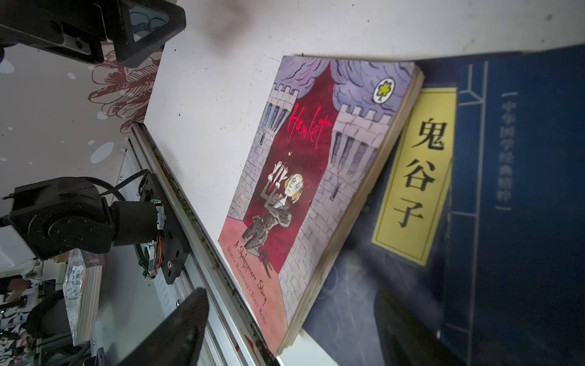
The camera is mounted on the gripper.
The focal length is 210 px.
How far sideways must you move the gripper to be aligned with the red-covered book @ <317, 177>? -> 2.1 cm to the right.
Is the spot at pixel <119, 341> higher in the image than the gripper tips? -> No.
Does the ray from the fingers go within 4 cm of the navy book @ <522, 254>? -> No.
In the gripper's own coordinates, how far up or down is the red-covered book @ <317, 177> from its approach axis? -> 2.2 cm up.
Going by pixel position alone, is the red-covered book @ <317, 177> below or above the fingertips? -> Above.
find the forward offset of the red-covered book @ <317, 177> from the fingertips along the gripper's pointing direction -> About 7.3 cm.
